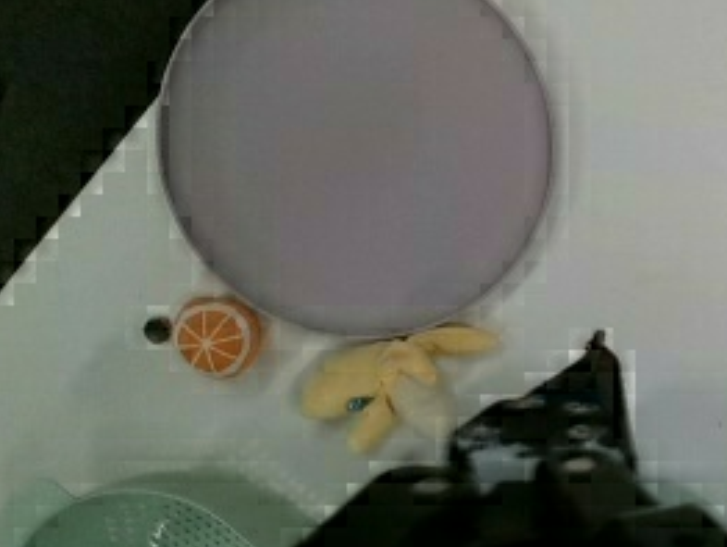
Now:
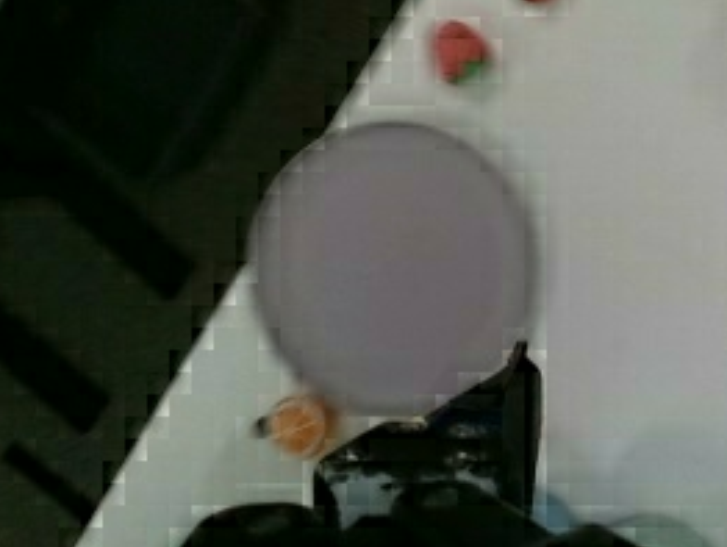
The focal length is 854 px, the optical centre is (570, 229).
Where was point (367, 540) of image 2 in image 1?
on the gripper
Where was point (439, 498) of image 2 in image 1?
on the gripper
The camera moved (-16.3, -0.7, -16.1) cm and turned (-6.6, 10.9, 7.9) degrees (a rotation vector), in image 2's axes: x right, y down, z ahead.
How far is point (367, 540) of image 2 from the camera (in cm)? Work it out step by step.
Match in image 1: it moves with the camera, so can't triangulate
Depth ≈ 10.0 cm
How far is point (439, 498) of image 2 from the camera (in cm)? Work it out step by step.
Match in image 1: it moves with the camera, so can't triangulate
Depth ≈ 10.0 cm
